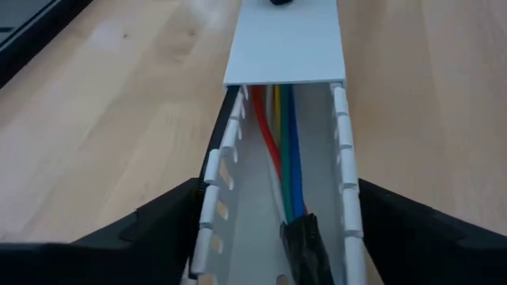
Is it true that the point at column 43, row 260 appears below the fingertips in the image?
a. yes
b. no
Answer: a
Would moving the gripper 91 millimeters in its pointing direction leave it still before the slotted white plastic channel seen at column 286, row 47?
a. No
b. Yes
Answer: a
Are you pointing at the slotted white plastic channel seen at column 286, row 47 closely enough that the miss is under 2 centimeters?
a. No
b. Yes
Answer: a
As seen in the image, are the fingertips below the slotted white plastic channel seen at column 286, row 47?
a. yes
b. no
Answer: a
